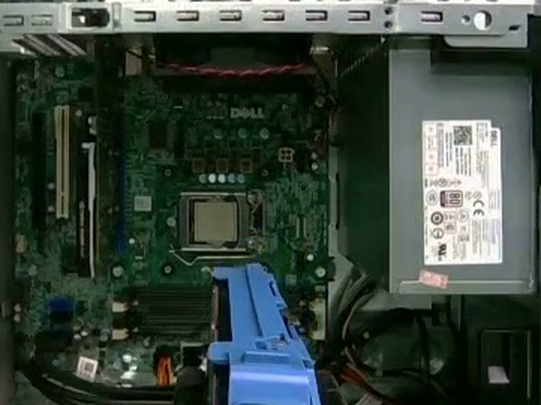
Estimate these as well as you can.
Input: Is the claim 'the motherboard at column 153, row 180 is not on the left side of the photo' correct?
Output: no
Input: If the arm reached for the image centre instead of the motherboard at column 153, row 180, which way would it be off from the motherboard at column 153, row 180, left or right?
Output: right
